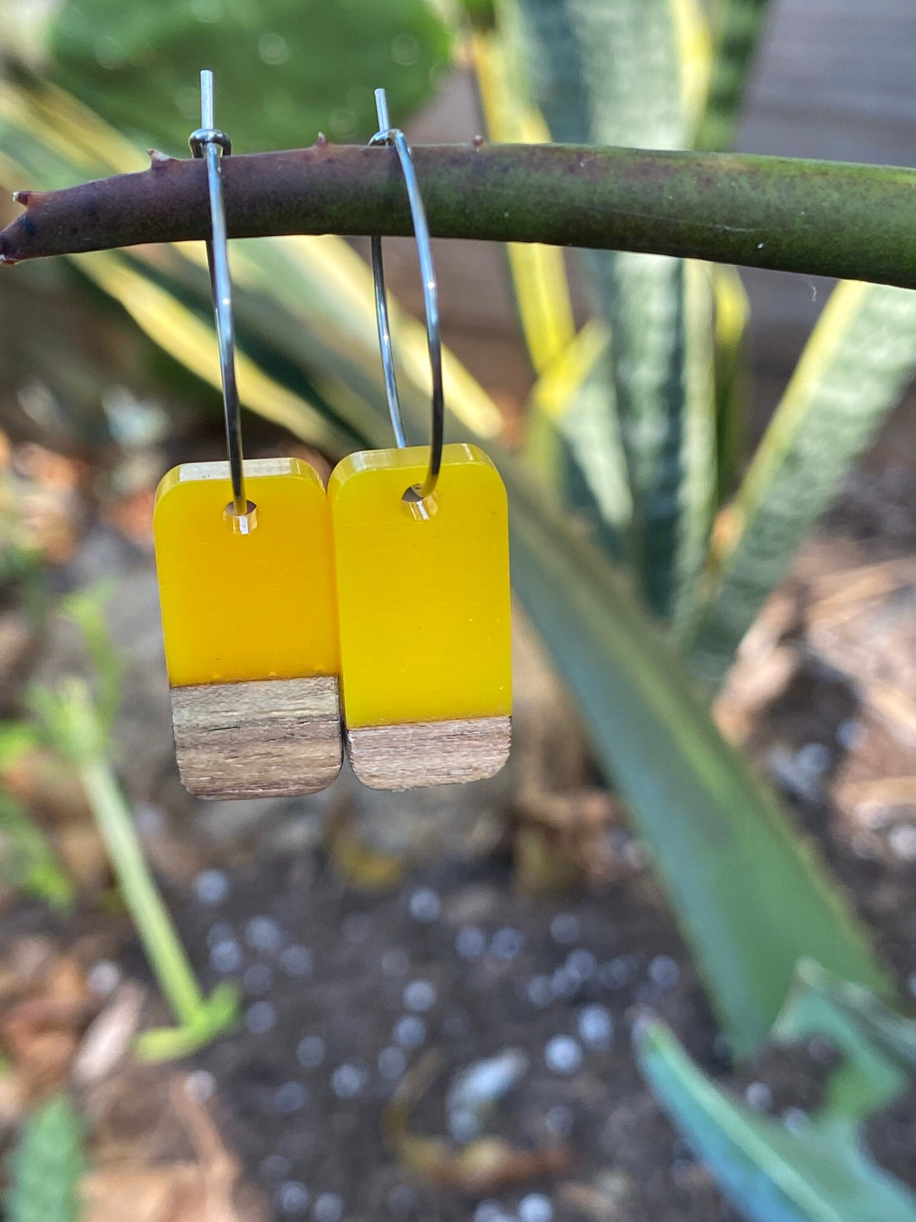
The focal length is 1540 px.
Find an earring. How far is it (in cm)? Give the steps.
Position in the image: (246, 585)
Opposite edges: (201, 72), (265, 796)
Size in pixels = √((265 − 201)² + (796 − 72)²) = 727 px
True size ≈ 5.7 cm
Distance from the camera = focal length × true size ÷ size in pixels = 1540 × 5.7 ÷ 727 = 12.1 cm
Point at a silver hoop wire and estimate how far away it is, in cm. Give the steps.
Position in the image: (221, 292)
Opposite edges: (206, 68), (243, 531)
Size in pixels = √((243 − 206)² + (531 − 68)²) = 464 px
True size ≈ 3.2 cm
Distance from the camera = focal length × true size ÷ size in pixels = 1540 × 3.2 ÷ 464 = 10.6 cm
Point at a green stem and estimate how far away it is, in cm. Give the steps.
Position in the image: (141, 892)
Opposite edges: (92, 714), (192, 1021)
Size in pixels = √((192 − 92)² + (1021 − 714)²) = 323 px
True size ≈ 6.0 cm
Distance from the camera = focal length × true size ÷ size in pixels = 1540 × 6.0 ÷ 323 = 28.6 cm
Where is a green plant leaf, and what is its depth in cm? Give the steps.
Position in the image: (681, 781)
Opposite edges: (499, 463), (788, 987)
Size in pixels = √((788 − 499)² + (987 − 463)²) = 598 px
True size ≈ 7.9 cm
Distance from the camera = focal length × true size ÷ size in pixels = 1540 × 7.9 ÷ 598 = 20.3 cm
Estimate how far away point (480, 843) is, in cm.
33.3
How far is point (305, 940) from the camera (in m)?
0.316
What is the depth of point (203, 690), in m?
0.122
